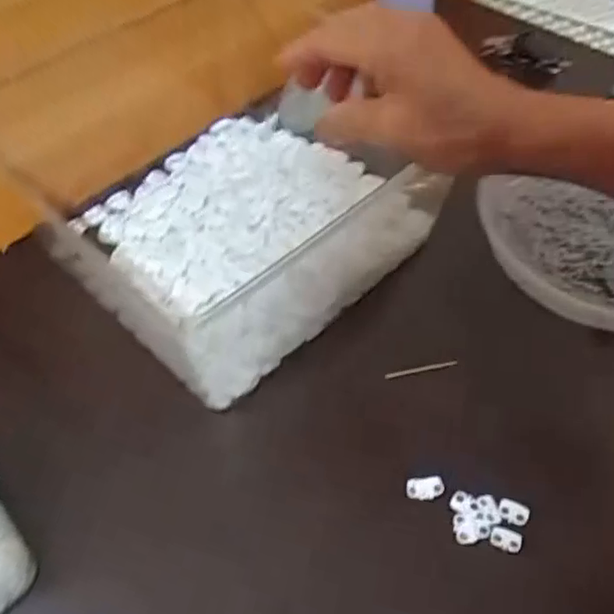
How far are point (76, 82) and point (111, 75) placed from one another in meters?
0.043

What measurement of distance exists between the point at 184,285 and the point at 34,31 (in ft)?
1.146

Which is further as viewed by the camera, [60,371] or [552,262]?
[552,262]

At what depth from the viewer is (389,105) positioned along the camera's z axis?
1.007ft

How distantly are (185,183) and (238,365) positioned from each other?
22.5 centimetres

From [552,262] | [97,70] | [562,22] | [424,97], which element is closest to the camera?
[424,97]

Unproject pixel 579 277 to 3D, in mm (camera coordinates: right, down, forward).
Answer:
(230, -25, 524)

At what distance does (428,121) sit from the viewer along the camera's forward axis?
0.963 ft

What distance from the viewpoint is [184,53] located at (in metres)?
0.657

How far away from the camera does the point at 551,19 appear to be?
0.794m

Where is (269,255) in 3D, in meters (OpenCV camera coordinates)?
(-0.029, -0.040, 0.491)

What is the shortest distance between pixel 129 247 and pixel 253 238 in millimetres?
126

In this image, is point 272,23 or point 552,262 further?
point 272,23

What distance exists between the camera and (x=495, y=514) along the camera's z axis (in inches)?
16.00

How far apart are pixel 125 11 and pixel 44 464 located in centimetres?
43.6

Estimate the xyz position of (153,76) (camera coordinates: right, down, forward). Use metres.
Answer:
(-0.173, -0.259, 0.699)

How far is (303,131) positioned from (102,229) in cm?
21.6

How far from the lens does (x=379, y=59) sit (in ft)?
1.003

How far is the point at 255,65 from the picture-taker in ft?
2.215

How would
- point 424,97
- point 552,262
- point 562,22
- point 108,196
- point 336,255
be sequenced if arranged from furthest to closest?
1. point 562,22
2. point 108,196
3. point 552,262
4. point 336,255
5. point 424,97

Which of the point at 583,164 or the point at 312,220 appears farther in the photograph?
the point at 312,220

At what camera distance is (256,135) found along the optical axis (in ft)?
2.097

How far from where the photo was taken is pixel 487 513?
40.7 centimetres
